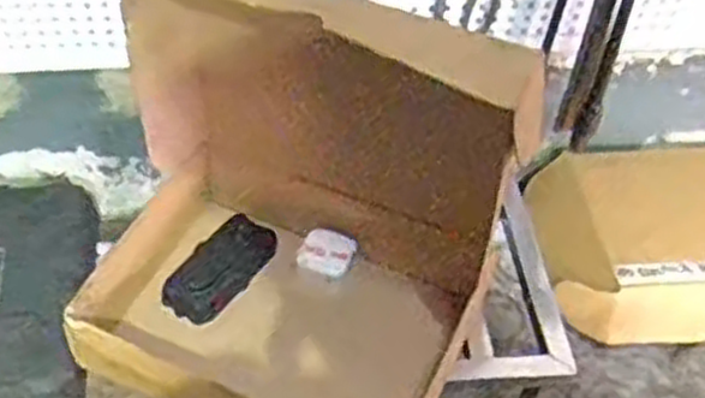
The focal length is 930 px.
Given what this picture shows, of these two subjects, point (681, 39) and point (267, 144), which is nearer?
point (267, 144)

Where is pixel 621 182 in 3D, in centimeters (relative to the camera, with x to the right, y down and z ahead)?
(31.3, -1.9, 111.1)

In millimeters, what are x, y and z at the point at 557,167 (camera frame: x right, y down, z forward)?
(233, -35, 1082)

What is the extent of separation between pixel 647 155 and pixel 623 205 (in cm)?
7.5

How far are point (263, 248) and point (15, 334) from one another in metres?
0.334

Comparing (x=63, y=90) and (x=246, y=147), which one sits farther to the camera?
(x=63, y=90)

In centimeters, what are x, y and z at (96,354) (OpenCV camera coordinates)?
(-19.1, 11.6, 67.9)

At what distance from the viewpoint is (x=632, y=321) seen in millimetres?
1032

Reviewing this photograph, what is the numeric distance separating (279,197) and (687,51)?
516 millimetres

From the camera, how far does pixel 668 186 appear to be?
113.2cm

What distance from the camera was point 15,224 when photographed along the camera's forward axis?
1035 millimetres

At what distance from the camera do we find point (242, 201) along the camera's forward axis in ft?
2.665

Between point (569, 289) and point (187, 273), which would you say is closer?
point (187, 273)

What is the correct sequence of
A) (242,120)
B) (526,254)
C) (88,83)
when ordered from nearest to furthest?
(242,120), (526,254), (88,83)

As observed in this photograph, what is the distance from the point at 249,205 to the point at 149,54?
19.1 centimetres

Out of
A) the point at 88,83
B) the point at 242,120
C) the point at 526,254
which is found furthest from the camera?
the point at 88,83

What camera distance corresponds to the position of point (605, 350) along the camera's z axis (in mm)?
1045

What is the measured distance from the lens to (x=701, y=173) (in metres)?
1.146

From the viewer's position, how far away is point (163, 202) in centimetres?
76.4

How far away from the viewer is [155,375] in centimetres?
66.5

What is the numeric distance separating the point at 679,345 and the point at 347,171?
1.647 ft

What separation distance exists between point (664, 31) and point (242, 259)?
0.512 metres

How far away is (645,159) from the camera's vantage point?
1.126 metres
